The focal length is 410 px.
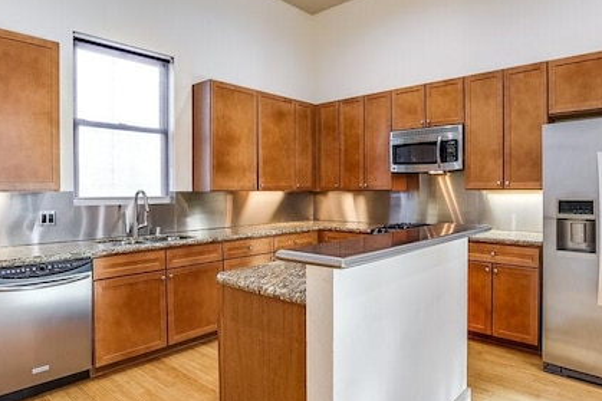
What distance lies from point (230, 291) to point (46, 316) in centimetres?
160

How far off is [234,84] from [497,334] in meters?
3.68

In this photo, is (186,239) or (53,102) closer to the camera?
(53,102)

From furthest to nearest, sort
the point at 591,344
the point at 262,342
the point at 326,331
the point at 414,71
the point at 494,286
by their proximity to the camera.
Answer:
the point at 414,71 > the point at 494,286 > the point at 591,344 > the point at 262,342 > the point at 326,331

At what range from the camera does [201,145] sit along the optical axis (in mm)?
4221

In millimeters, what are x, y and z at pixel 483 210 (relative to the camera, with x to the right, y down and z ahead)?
(1875, 101, 4207)

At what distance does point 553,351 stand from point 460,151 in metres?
1.89

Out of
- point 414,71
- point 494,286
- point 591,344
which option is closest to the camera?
point 591,344

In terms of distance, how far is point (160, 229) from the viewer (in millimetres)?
4058

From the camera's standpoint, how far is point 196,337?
372 cm

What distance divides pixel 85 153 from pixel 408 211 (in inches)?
133

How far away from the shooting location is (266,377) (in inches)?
73.3

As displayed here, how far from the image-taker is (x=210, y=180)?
4138 millimetres

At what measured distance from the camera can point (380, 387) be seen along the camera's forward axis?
181cm

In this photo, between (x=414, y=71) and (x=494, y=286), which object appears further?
(x=414, y=71)

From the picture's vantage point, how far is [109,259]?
312 centimetres

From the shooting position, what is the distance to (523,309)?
3.41 m

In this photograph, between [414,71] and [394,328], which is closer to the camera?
[394,328]

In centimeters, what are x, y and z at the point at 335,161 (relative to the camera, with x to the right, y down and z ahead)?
(43, -49, 513)

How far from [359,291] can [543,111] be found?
2862 mm

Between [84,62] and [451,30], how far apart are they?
12.1 ft

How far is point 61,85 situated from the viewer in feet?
11.2

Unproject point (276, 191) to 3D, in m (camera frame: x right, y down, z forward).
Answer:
(-0.30, -0.11, 5.08)
